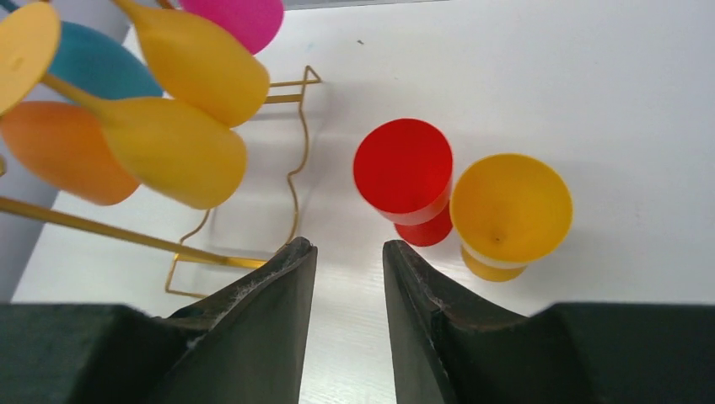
In a selfie-style mirrored version of this photo, is the gold rack @ (48, 214) on the right side? -> yes
If this photo were printed mirror-reversed across a two-page spread, which page would the yellow bowl @ (510, 205) be on, left or right? -> left
If the yellow bowl @ (510, 205) must end up exactly halfway across the photo, which way does it travel, right or left? -> left
